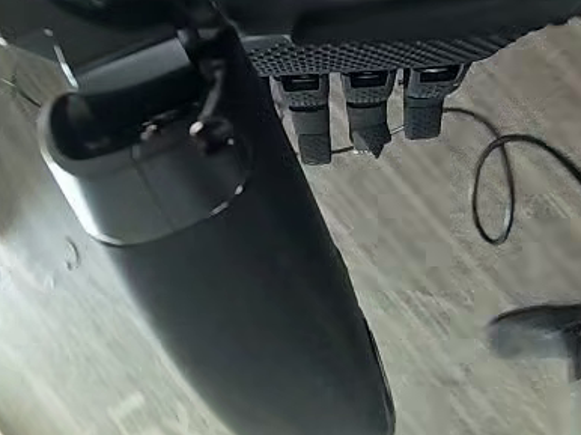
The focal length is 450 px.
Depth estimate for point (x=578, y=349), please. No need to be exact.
roughly 658 millimetres
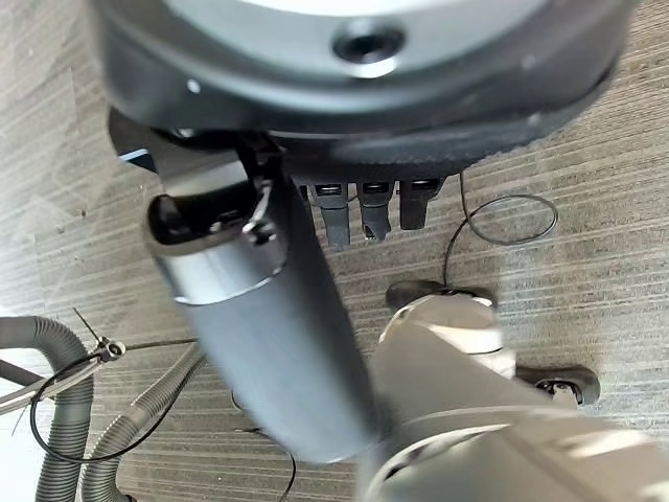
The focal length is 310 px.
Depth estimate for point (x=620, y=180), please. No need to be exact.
roughly 523 millimetres
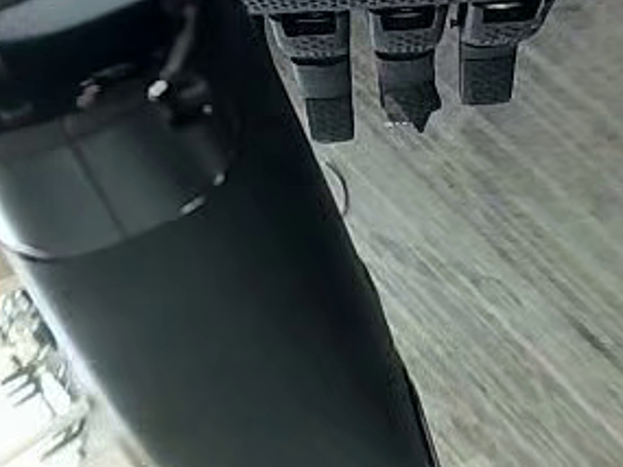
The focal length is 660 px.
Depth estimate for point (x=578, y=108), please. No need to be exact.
roughly 705 millimetres
